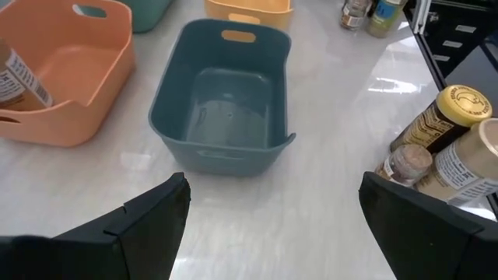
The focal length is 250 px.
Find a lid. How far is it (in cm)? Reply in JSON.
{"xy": [464, 105], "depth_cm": 25.0}
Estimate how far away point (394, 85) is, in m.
0.43
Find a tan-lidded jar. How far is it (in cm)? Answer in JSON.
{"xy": [461, 180], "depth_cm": 24.7}
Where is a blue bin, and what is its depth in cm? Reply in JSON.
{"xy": [219, 113], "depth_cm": 34.6}
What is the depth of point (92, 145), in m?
0.30
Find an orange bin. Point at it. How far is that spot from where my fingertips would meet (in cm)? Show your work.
Where the fingertips would meet: pixel (274, 186), depth ≈ 11.0 cm
Orange bin: pixel (268, 12), depth ≈ 36.6 cm
Ahead = object depth - fingertip depth = 36.6 - 11.0 = 25.6 cm
Right of the fingertips ≈ 1.5 cm
Down from the fingertips ≈ -20.8 cm
Distance = √(ahead² + right² + down²) = √(25.6² + 1.5² + (-20.8)²) = 33.0 cm
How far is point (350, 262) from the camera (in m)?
0.26
